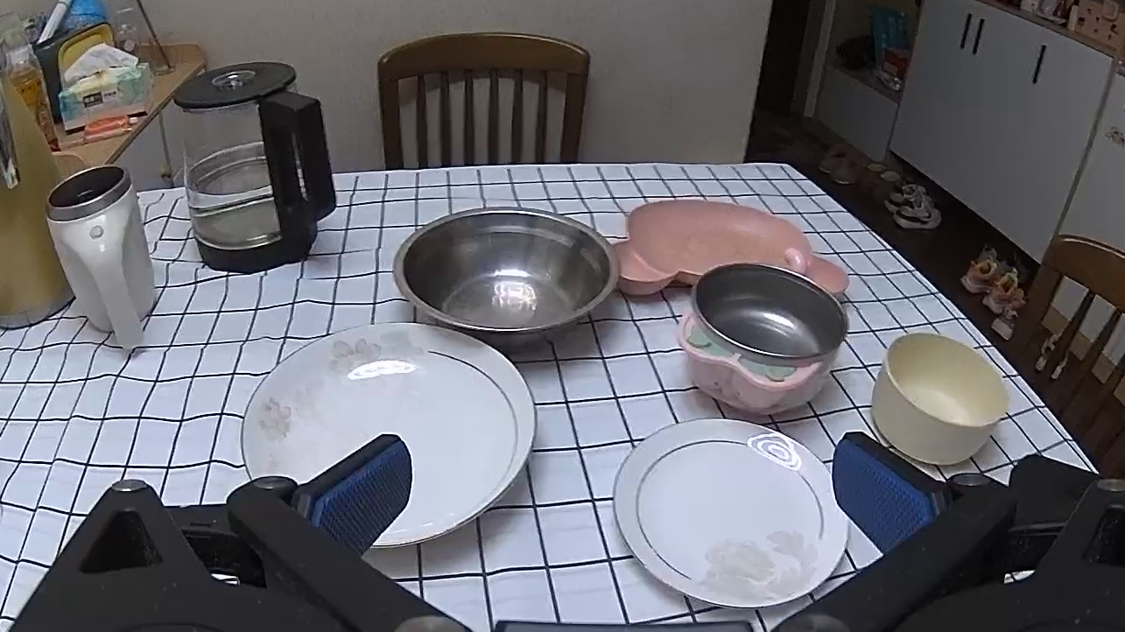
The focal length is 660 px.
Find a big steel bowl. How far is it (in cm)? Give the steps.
Pixel: (510, 278)
Edges: (406, 241), (598, 305)
Apparent size = √((598 - 406)² + (305 - 241)²) = 202 px
True size ≈ 17.6 cm
Distance = focal length · true size / apparent size = 660 · 17.6 / 202 = 57.5 cm
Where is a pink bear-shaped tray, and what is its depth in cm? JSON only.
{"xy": [681, 239], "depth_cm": 69.1}
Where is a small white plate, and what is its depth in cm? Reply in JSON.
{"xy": [725, 508], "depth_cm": 40.7}
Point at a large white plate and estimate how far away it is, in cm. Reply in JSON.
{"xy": [438, 389], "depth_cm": 47.3}
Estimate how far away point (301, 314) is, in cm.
52.6
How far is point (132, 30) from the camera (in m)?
0.953
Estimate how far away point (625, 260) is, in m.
0.622
